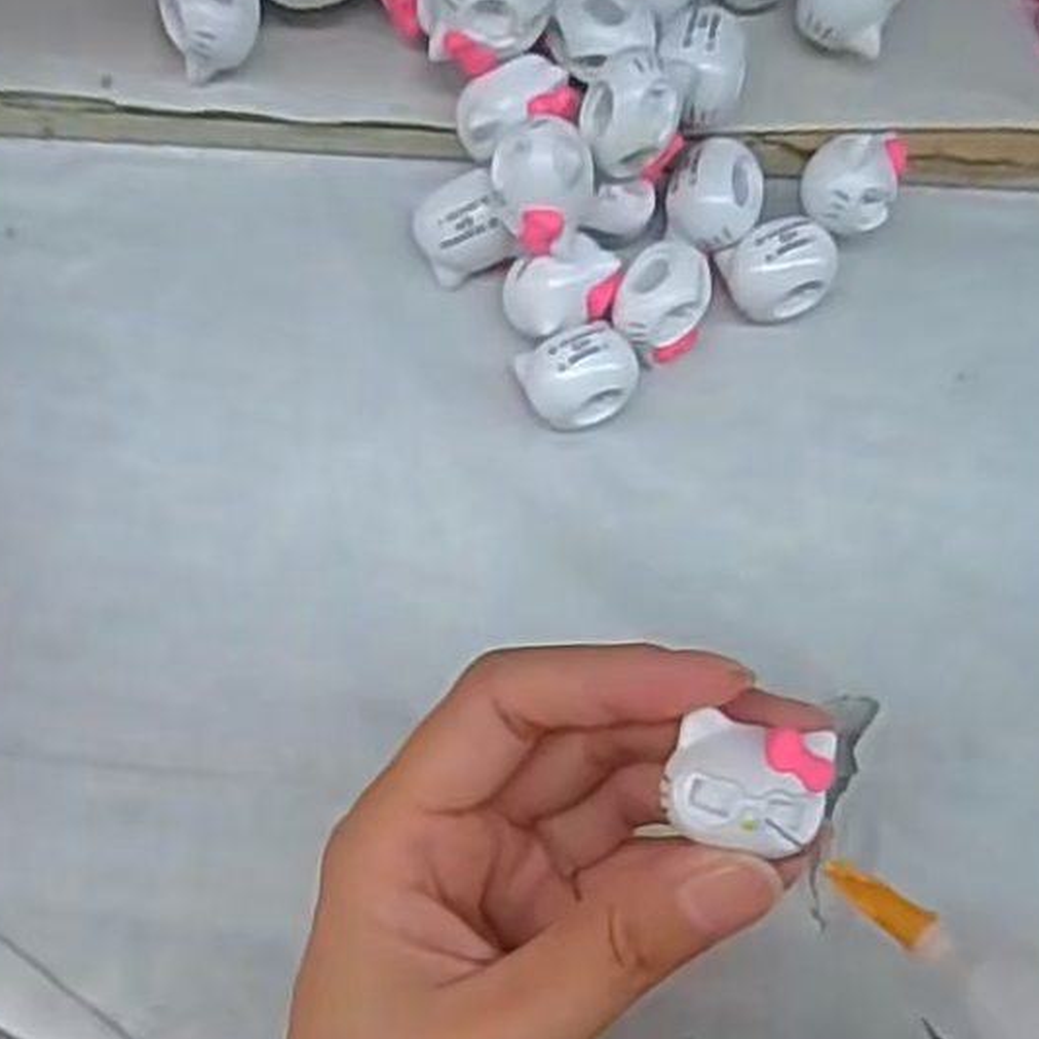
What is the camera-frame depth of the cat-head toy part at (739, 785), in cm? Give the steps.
Edge pixels: (664, 771), (829, 801)
Actual size across the view ≈ 2.6 cm
Size in the image = √((829 − 664)² + (801 − 771)²) = 168 px
Focal length ≈ 1240 px
Distance from the camera = focal length × actual size / size in the image = 1240 × 2.6 / 168 = 19.2 cm
